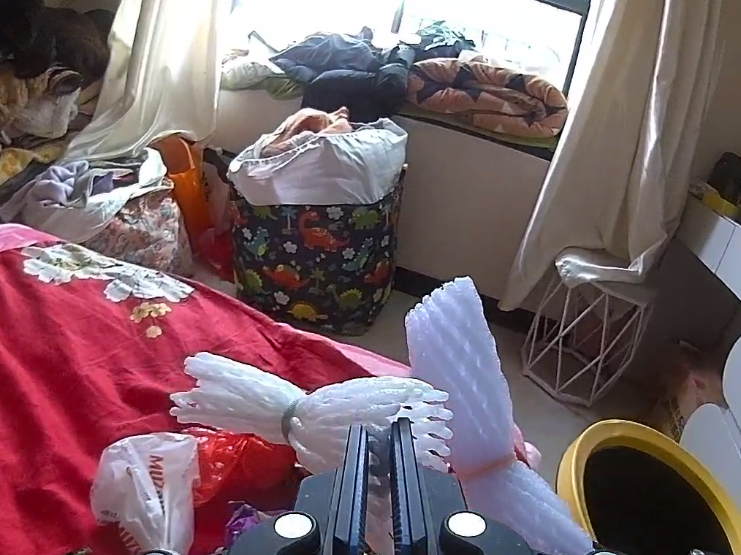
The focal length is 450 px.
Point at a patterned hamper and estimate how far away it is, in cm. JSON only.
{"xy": [310, 264], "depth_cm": 123.0}
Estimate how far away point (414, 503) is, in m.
0.086
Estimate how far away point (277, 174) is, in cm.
107.3
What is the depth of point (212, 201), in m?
1.530
